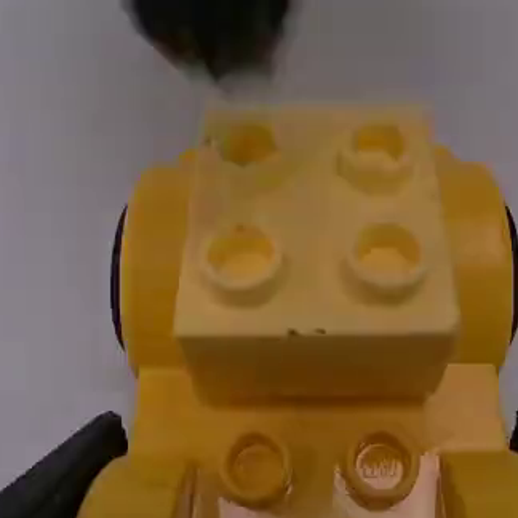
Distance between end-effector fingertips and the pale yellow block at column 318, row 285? Approximately 3.4 cm.
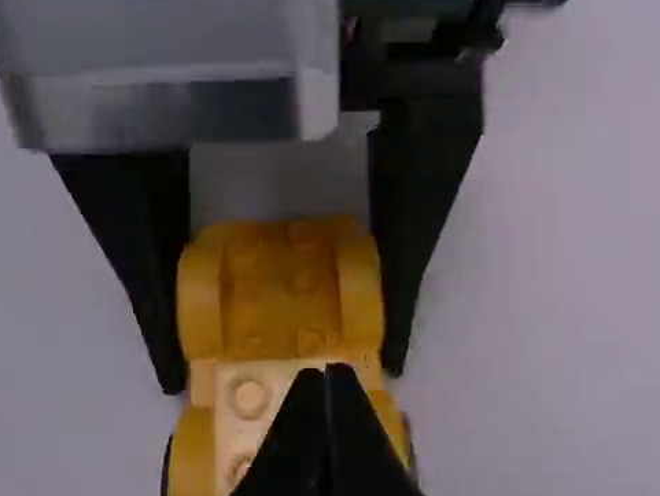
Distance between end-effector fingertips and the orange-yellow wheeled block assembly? Approximately 5.7 cm.
